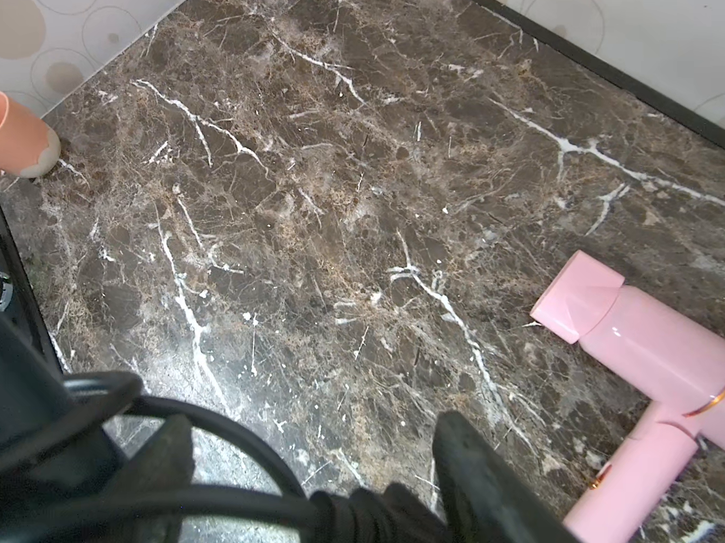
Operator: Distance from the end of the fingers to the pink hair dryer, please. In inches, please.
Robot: 13.4 in
